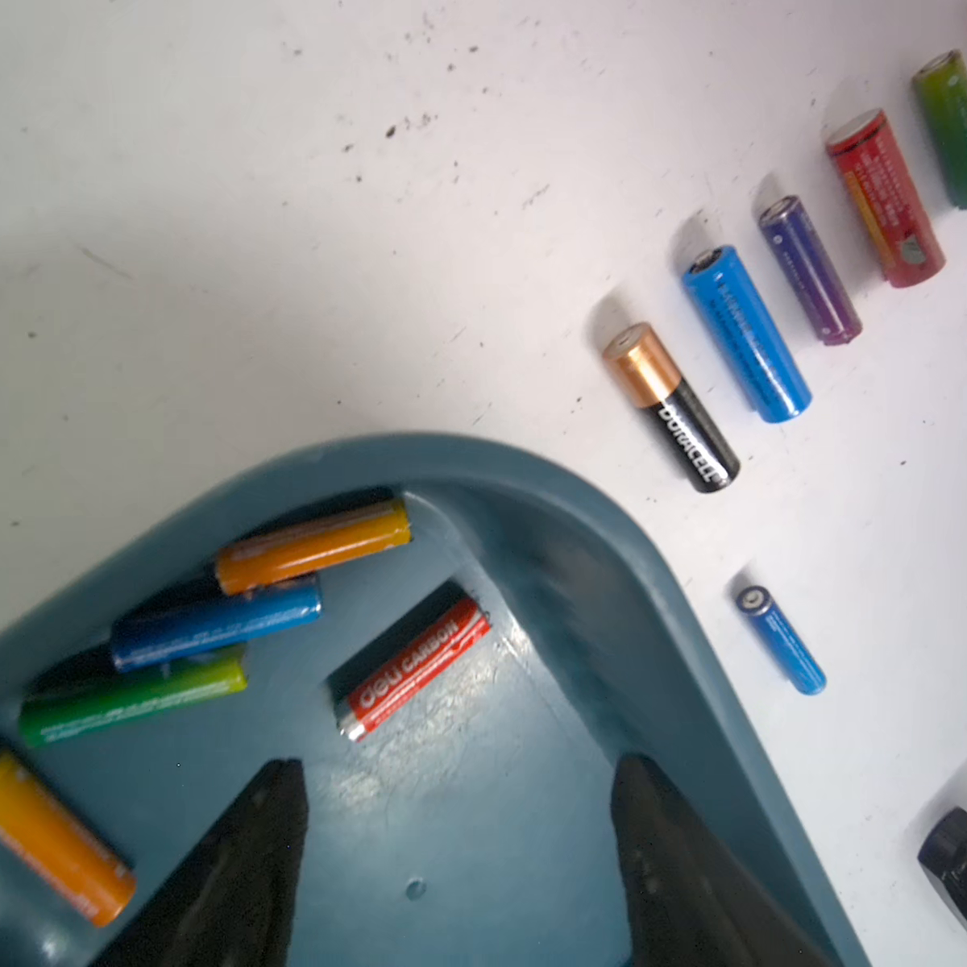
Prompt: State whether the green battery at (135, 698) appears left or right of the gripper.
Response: left

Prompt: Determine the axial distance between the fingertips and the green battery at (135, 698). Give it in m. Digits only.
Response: 0.021

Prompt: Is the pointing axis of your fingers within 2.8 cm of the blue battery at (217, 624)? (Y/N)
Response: N

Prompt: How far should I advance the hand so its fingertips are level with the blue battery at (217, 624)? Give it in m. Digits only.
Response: 0.030

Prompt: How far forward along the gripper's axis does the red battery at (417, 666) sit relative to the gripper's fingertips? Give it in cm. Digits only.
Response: 3.8

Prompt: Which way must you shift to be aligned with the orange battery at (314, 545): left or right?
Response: left

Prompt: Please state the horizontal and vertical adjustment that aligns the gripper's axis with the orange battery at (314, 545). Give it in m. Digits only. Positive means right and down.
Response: -0.034, -0.021

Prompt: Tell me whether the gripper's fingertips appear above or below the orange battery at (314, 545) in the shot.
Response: below

